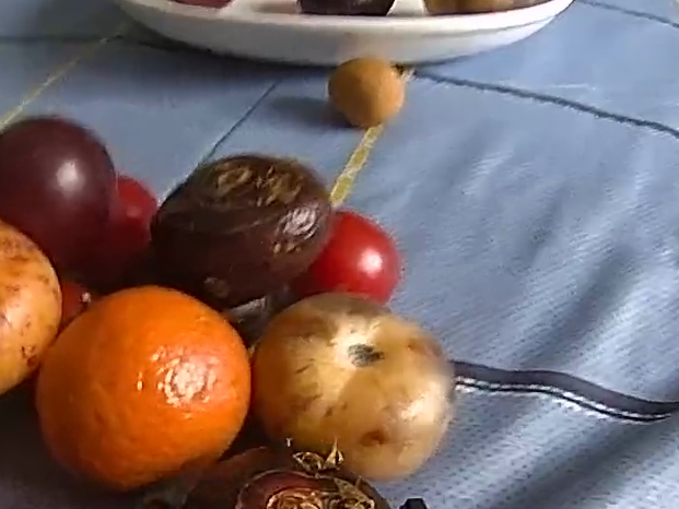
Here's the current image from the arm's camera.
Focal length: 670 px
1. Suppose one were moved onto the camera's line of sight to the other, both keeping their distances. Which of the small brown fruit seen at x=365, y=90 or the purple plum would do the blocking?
The purple plum
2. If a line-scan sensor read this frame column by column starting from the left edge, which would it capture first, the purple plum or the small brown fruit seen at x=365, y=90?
The purple plum
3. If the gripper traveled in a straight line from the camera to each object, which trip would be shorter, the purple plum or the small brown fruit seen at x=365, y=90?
The purple plum
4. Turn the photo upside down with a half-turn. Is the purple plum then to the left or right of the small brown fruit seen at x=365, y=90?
Right
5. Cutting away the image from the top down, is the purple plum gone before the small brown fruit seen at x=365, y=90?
No
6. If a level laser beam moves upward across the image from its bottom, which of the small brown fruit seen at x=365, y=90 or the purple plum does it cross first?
The purple plum
